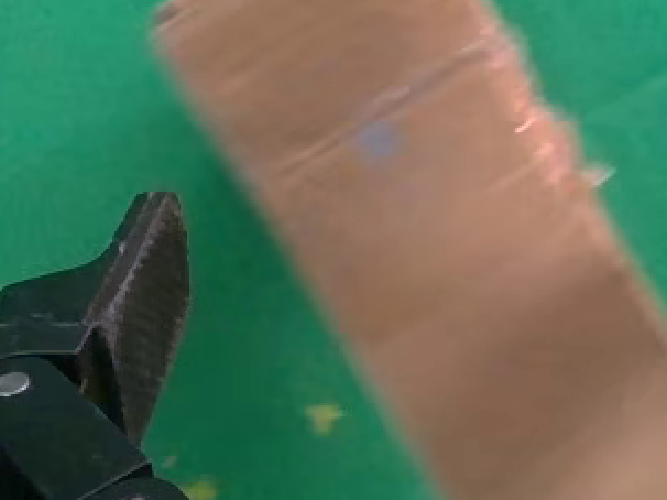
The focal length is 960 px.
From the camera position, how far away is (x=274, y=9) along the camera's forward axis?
157 millimetres

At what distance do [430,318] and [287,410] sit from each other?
0.860ft

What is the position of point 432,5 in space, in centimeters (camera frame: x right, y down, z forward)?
(1.7, -4.2, 16.0)

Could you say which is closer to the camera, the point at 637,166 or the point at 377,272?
the point at 377,272

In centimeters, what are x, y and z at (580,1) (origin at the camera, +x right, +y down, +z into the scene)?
(11.0, -11.0, 41.0)

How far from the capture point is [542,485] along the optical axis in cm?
17.2

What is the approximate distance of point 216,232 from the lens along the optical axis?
41.0cm

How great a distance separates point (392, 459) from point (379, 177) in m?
0.284

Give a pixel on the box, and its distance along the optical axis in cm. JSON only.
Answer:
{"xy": [461, 245], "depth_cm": 16.6}

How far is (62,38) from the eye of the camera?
395 mm

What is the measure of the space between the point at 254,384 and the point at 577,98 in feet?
0.616

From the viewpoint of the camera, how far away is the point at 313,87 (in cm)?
16.0

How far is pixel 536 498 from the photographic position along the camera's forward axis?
0.172m

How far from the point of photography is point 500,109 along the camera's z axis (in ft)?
0.536

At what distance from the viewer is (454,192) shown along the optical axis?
0.165 metres

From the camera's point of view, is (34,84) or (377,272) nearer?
(377,272)

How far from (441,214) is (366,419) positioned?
271 millimetres
